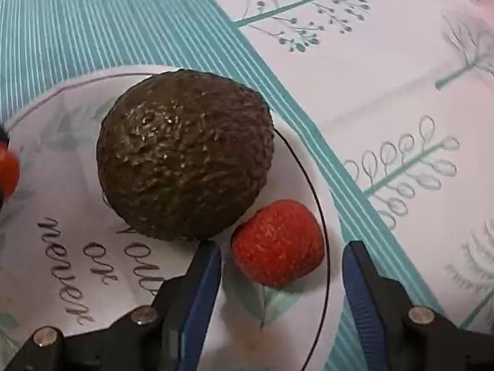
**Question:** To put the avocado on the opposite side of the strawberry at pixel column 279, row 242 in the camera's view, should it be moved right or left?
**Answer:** right

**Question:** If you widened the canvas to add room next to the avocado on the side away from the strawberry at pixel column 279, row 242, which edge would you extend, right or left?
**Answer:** left

